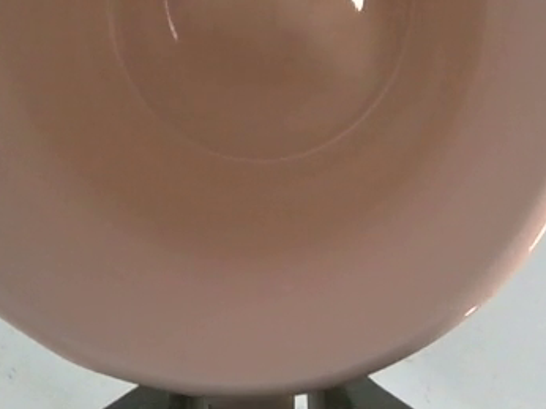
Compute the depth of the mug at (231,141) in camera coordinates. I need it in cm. 13.9 cm.
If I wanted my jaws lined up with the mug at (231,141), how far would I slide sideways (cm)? Left 0.6 cm.
